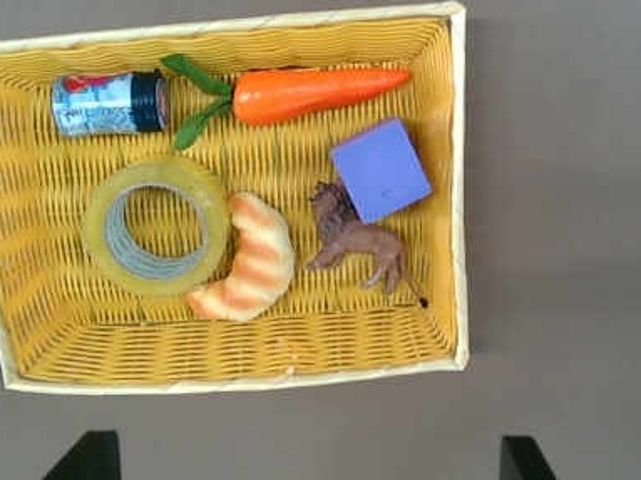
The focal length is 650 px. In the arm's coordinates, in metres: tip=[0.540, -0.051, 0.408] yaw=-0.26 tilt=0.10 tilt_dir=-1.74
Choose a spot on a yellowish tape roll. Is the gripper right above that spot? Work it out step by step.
Yellowish tape roll: pixel (141, 271)
Where the gripper would land: (336, 188)
Offset right in the image: about -0.162 m
Offset up in the image: about -0.065 m
Image right, in the arm's axes = (cos(yaw), sin(yaw)) = (cos(-0.26), sin(-0.26)) = (0.966, -0.257)
Image up, in the arm's axes = (-sin(yaw), cos(yaw)) = (0.257, 0.966)
Move = offset right * image right + offset up * image up = -0.162 * (0.966, -0.257) + (-0.065) * (0.257, 0.966) = (-0.173, -0.021) m
New position = tip + move = (0.540, -0.051) + (-0.173, -0.021) = (0.367, -0.072) m
Length of the move = sqrt((-0.173)^2 + (-0.021)^2) = 0.174 m
Lined up (within 0.02 m)? 0.174 >= 0.02, so no
